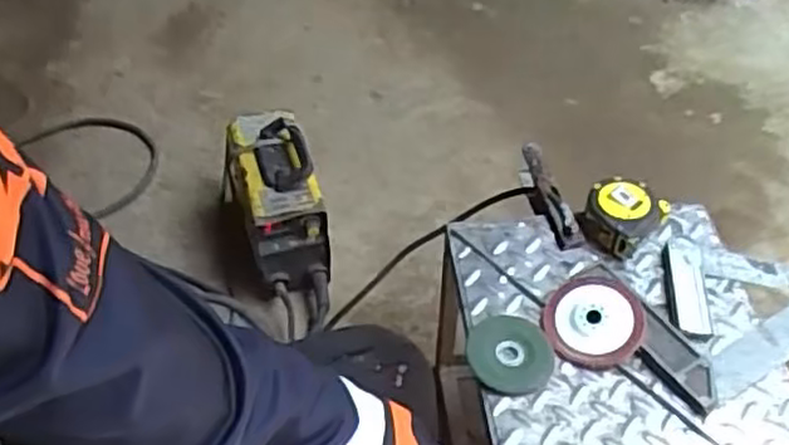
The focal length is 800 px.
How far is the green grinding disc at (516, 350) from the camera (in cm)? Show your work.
Endpoints: (465, 357), (555, 357)
Actual size ≈ 8.7 cm
Size in pixels = 555 − 465 = 90 px
Depth = focal length × actual size ÷ size in pixels = 800 × 8.7 ÷ 90 = 77.3 cm
